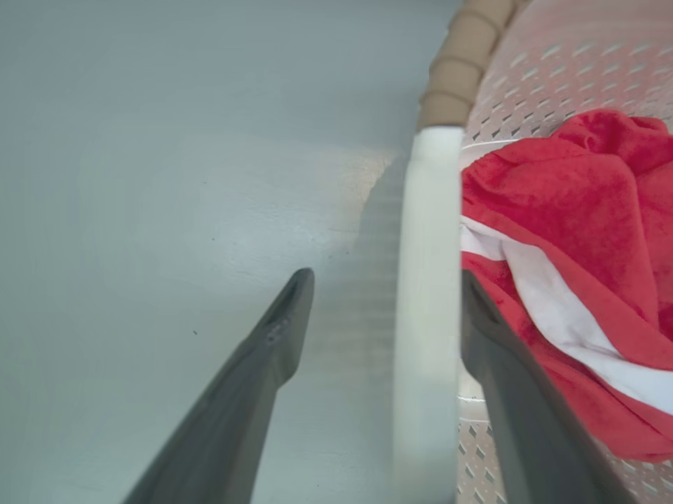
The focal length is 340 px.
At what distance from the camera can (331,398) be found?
21.0 cm

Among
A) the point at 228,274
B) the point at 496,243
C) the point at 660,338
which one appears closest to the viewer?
the point at 660,338

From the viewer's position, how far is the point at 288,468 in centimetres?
21.1

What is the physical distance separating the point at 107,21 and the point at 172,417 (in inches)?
9.78

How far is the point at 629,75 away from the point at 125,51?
280mm

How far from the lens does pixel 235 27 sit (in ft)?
0.75

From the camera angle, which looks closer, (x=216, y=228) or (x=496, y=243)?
(x=496, y=243)

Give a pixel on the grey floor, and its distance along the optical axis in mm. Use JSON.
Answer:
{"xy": [106, 175], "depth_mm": 229}

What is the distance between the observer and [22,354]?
0.750 feet

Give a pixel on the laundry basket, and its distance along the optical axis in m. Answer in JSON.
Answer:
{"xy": [632, 56], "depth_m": 0.127}

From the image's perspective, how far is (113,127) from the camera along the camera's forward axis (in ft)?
0.75

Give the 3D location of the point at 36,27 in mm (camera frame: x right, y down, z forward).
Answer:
(-185, -139, 229)

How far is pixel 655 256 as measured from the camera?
13.4 cm

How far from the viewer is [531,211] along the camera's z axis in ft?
0.52

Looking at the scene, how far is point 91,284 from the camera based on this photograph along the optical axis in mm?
226

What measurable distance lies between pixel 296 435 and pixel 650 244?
0.22 m

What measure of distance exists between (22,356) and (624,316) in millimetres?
332

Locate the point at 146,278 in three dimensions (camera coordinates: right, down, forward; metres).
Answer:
(-0.115, 0.016, 0.224)

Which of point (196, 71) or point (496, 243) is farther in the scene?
point (196, 71)
